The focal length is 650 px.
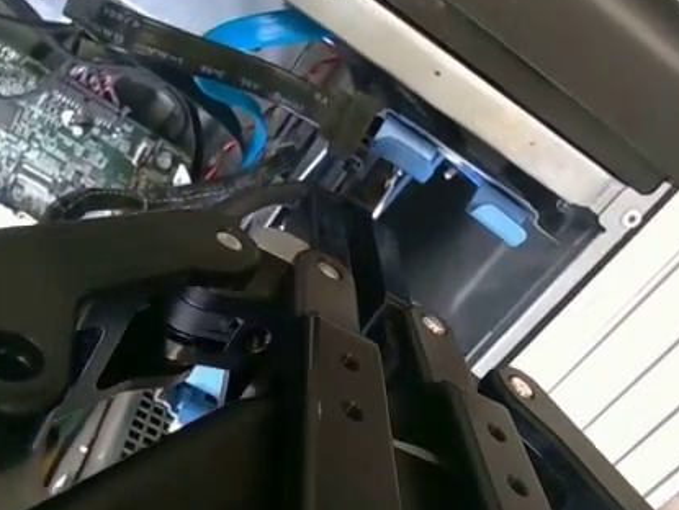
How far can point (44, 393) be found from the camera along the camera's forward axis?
0.067m

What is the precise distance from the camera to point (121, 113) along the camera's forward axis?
0.952 feet

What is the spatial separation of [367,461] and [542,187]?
0.371 feet

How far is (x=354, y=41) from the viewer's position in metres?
0.140

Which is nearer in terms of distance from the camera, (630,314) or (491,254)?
(491,254)

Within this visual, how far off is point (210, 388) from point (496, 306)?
8.8 cm

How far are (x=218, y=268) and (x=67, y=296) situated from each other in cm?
2.8

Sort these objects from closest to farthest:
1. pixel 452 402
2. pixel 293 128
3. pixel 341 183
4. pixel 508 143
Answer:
pixel 452 402 → pixel 508 143 → pixel 341 183 → pixel 293 128

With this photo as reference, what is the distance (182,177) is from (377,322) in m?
0.154

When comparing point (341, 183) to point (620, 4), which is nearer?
point (620, 4)

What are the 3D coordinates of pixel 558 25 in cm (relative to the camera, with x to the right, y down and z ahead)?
(4.7, -4.9, 14.1)

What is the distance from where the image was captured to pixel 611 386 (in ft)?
1.293

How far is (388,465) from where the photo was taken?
3.12 inches

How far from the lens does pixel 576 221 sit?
171 mm

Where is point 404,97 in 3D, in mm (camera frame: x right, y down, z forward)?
(16, -39, 163)

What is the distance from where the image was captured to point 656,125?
15.0cm

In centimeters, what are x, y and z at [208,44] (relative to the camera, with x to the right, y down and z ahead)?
(-2.5, -4.1, 12.5)

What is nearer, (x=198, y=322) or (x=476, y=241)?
(x=198, y=322)

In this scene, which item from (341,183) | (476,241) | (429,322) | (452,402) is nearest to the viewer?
(452,402)

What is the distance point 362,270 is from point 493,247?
0.083 meters

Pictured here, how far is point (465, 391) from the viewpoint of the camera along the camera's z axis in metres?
0.103

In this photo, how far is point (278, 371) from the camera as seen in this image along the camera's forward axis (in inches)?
3.74

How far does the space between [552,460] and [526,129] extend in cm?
7.6
